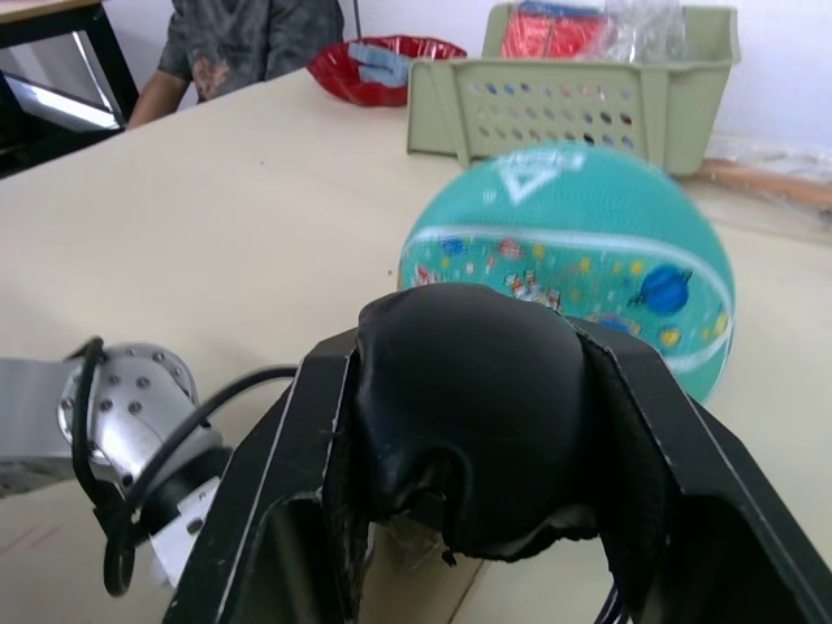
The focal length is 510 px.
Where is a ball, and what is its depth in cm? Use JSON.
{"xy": [579, 230], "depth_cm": 20.9}
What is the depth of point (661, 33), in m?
0.475
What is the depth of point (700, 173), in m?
0.487
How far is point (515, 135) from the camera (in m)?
0.520
